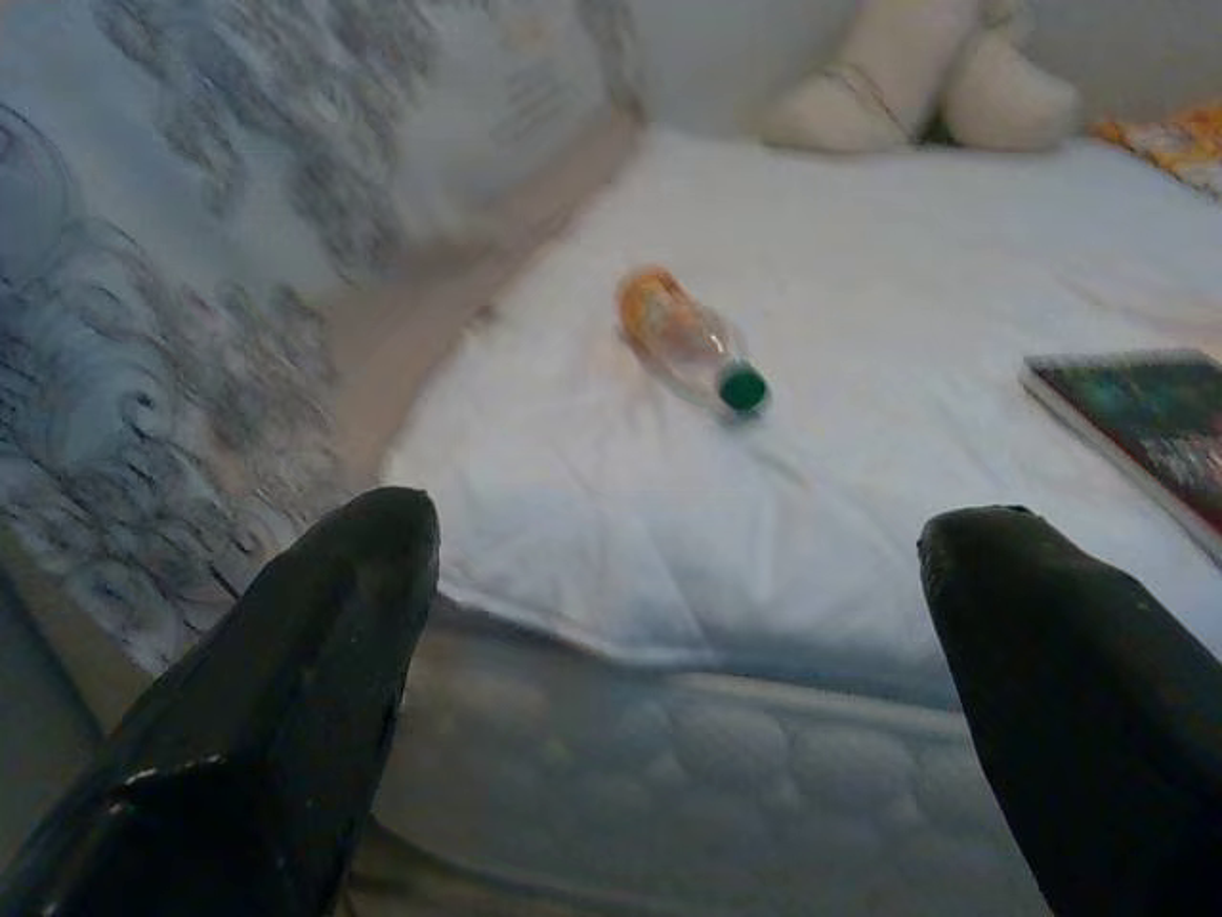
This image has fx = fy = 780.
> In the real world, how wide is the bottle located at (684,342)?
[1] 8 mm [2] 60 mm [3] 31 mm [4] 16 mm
2
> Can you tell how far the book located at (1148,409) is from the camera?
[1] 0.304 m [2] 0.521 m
2
